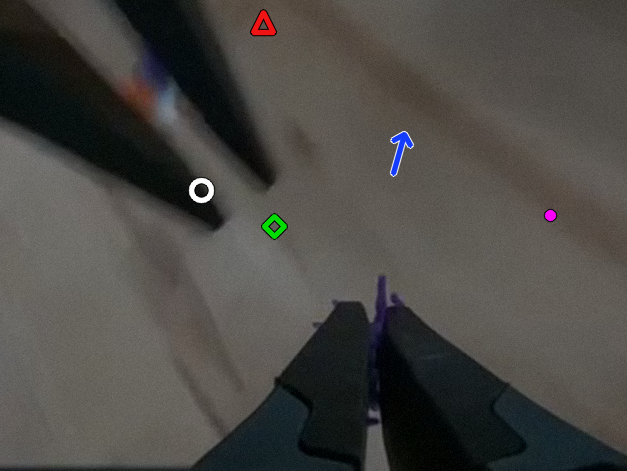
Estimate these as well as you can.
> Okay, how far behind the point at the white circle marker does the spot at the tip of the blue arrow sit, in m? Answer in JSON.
{"estimate_m": 0.096}
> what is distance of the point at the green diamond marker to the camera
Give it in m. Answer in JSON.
{"estimate_m": 0.218}
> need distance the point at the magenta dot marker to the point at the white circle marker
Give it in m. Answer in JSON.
{"estimate_m": 0.111}
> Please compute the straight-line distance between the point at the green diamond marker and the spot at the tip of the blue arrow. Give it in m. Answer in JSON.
{"estimate_m": 0.054}
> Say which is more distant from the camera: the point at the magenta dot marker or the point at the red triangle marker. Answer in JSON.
{"estimate": "point at the red triangle marker"}
